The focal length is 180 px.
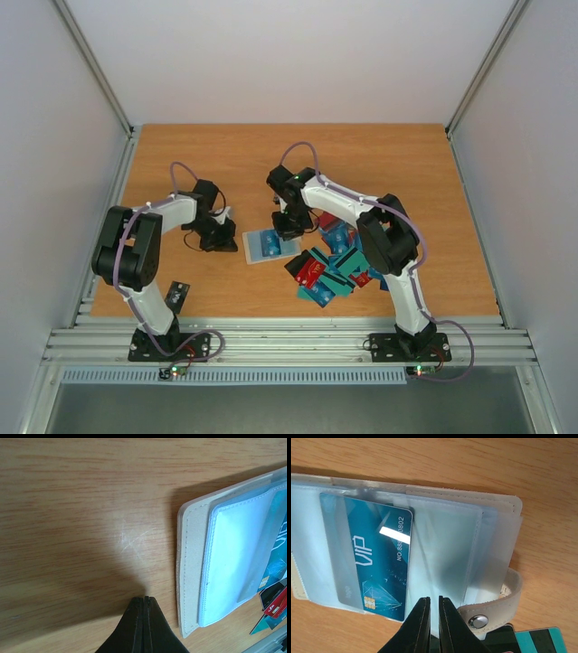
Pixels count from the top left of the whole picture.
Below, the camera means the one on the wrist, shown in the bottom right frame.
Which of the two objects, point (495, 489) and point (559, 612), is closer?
point (495, 489)

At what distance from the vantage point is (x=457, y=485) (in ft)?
0.29

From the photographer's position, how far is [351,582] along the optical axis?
11.7 centimetres

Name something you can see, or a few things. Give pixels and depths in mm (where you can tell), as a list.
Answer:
- teal VIP card [376,563]: 105 mm
- clasp strap [502,610]: 85 mm
- empty clear sleeves [448,550]

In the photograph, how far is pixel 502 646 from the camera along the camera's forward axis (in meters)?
0.13

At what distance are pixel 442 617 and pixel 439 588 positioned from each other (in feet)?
0.10

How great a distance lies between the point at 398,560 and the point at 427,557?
0.055 feet

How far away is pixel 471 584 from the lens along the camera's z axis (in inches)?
3.89

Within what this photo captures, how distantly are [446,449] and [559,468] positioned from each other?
1.98 inches

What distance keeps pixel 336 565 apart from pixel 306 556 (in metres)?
0.02

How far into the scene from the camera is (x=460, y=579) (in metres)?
0.10

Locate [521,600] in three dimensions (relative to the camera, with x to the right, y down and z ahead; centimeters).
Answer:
(5.7, 3.7, 11.3)

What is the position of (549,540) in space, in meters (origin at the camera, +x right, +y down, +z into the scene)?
(0.061, -0.002, 0.091)

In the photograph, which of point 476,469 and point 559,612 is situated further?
point 559,612

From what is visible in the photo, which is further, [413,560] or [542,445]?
[413,560]

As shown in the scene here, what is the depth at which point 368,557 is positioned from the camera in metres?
0.10

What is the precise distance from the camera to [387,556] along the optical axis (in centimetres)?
10.1

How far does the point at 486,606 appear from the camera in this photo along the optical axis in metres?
0.08
